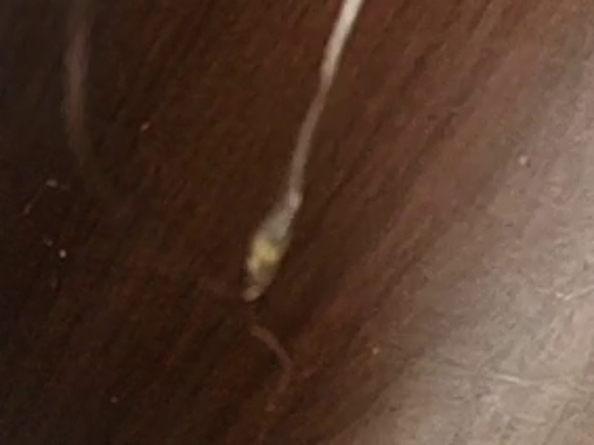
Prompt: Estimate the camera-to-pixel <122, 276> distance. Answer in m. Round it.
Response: 0.19

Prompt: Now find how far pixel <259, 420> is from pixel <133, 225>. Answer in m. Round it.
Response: 0.06

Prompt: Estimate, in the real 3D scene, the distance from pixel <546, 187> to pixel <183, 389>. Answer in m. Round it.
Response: 0.11

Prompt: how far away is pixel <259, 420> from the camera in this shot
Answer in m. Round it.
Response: 0.19

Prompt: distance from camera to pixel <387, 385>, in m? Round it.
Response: 0.19

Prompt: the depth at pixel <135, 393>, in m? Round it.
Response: 0.19

